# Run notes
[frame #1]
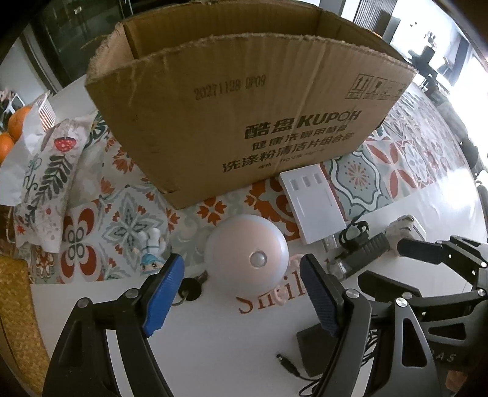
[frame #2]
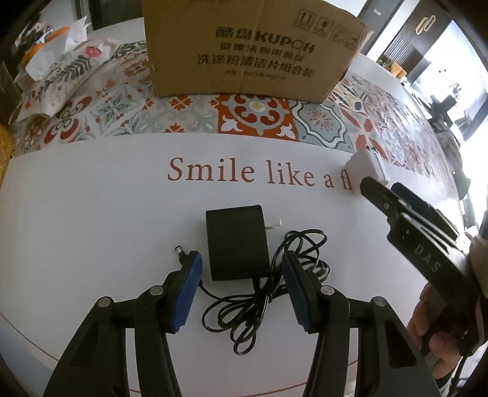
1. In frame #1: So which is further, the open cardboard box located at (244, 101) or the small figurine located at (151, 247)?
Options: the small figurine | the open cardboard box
the small figurine
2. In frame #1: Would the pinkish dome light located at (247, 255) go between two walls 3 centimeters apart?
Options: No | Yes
No
